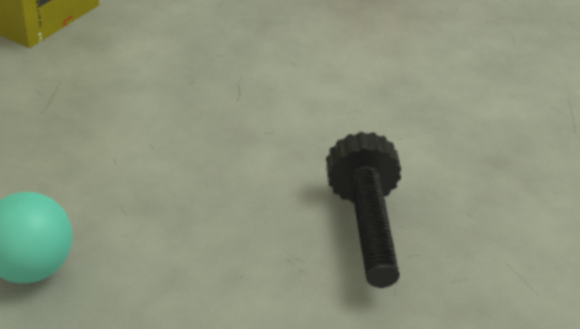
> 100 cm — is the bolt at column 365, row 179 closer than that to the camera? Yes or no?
Yes.
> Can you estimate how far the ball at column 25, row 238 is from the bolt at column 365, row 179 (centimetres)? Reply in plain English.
Close to 16.7 cm.
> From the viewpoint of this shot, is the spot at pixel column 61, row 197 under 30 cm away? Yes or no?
No.
